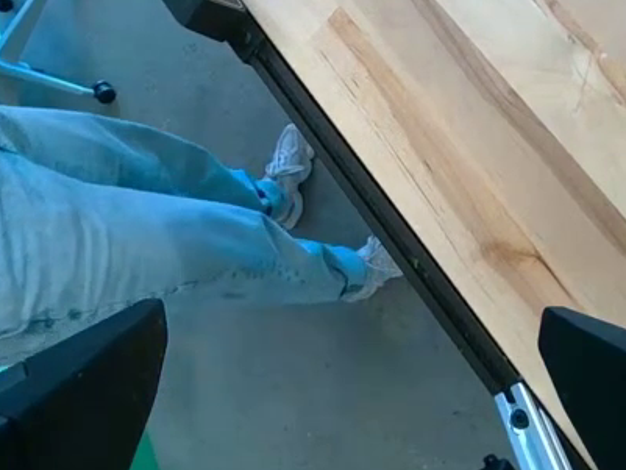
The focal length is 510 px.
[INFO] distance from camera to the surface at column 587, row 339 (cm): 9
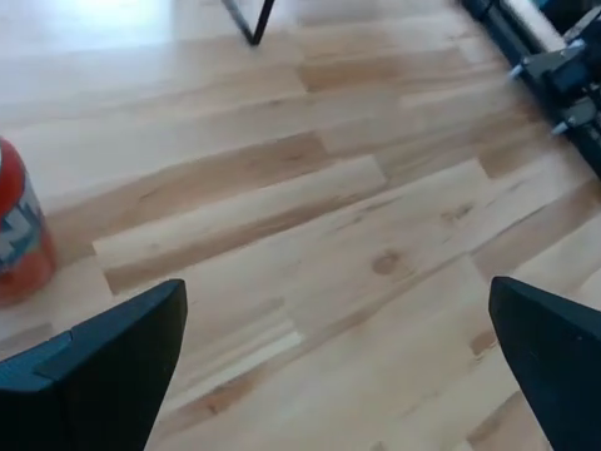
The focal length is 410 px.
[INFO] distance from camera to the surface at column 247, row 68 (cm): 42
